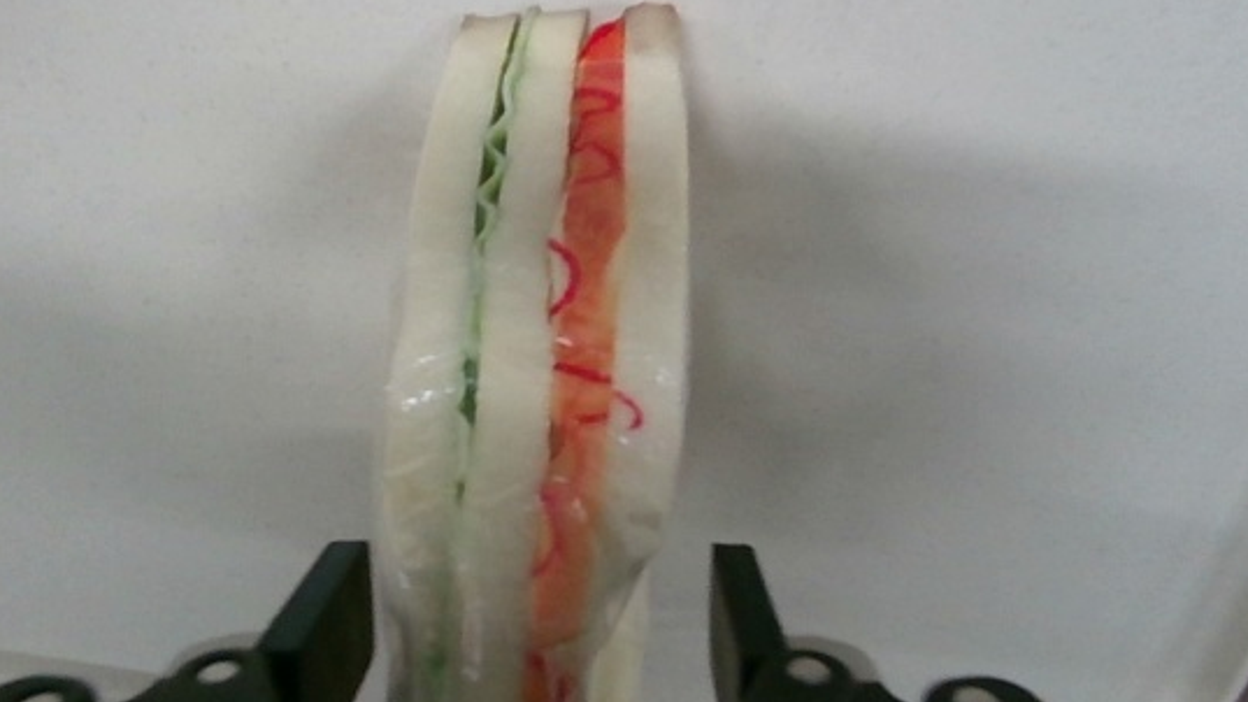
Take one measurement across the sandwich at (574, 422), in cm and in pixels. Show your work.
Physical size ≈ 4.6 cm
Opposite edges: (383, 415), (683, 426)
Size in the image = sqrt((683 - 383)^2 + (426 - 415)^2) = 300 px
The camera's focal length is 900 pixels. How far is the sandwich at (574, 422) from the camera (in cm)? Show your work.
Depth = focal length * physical size / size in the image = 900 * 4.6 / 300 = 13.8 cm
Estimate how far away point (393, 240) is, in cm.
20.8
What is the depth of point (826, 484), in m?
0.232
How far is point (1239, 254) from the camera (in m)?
0.211
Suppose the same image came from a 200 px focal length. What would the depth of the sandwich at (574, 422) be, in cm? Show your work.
Depth = focal length * physical size / size in the image = 200 * 4.6 / 300 = 3.1 cm
